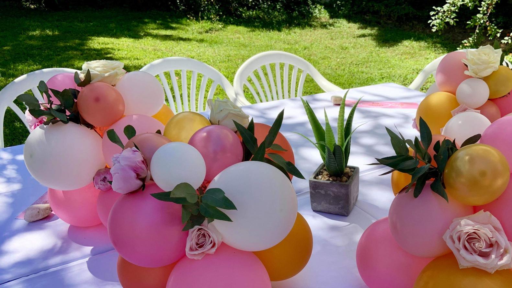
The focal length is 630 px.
the white balloon at <256, 205> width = 0.15 m
the white balloon at <256, 205> depth value = 1.04 m
